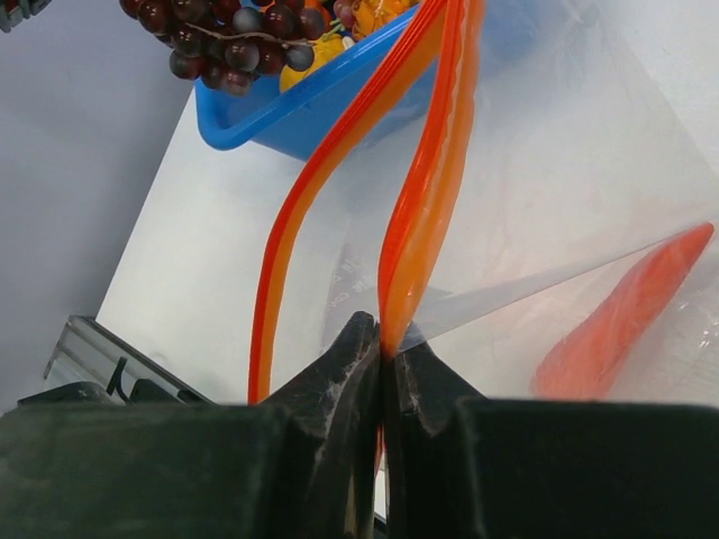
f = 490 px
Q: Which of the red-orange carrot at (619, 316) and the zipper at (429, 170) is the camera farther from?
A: That would be the red-orange carrot.
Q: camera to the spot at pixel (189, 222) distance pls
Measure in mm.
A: Close to 604 mm.
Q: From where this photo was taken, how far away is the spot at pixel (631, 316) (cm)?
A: Looks like 30.9 cm.
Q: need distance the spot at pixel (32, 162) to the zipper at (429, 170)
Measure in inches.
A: That's roughly 25.0 in.
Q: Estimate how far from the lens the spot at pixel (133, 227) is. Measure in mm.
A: It's 710 mm away.
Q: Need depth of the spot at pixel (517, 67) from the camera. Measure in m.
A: Looks like 0.398 m.
